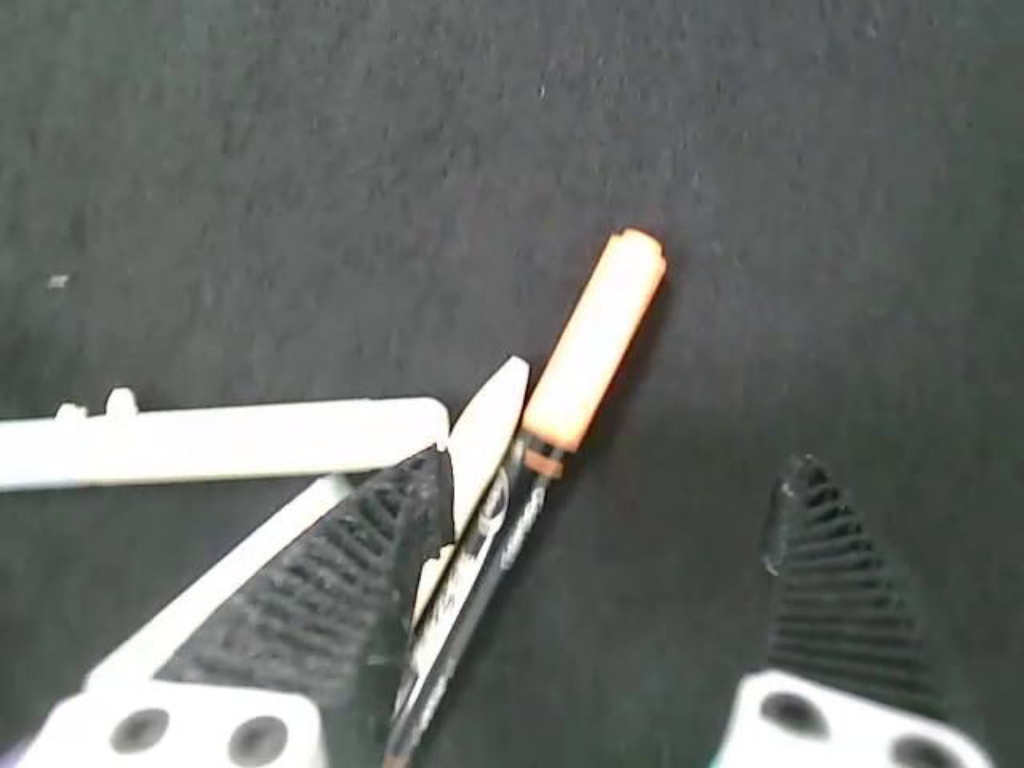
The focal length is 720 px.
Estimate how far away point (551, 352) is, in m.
0.156
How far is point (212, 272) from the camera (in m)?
0.162
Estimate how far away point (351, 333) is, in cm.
15.9
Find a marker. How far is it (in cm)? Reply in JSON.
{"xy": [616, 296], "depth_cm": 14.5}
